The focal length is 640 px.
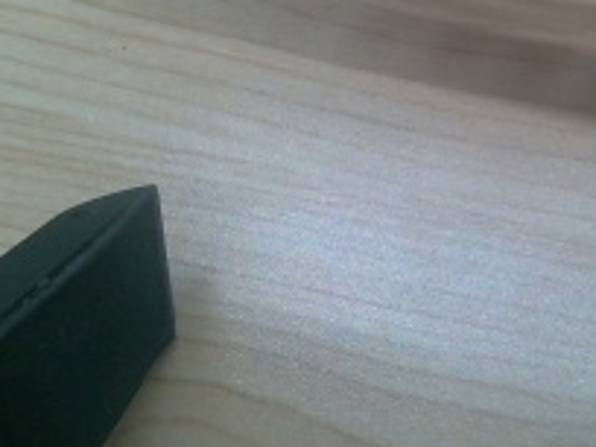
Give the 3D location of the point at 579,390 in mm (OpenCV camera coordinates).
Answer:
(42, 25, 91)

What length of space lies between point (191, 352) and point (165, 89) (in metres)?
0.051

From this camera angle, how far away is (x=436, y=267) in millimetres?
103

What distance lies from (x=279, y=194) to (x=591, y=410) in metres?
0.062

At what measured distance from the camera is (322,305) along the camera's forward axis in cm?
10.4

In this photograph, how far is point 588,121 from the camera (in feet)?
0.355

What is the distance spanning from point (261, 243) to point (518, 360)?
0.151ft

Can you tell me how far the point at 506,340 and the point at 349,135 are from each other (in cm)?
4.6

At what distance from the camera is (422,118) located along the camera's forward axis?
115 millimetres

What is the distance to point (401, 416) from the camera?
9.5cm

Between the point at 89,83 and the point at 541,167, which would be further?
the point at 89,83

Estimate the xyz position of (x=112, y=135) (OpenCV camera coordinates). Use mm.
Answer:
(-33, -16, 124)

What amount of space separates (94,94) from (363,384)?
2.97 inches

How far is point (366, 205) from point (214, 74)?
4.1 cm

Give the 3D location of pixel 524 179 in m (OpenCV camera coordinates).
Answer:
(0.040, -0.008, 0.106)

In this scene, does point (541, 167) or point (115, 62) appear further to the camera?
point (115, 62)

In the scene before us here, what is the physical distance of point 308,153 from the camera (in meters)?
0.116

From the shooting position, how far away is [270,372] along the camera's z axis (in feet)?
0.333

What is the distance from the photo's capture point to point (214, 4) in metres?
0.134

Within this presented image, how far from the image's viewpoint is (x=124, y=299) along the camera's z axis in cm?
7.9
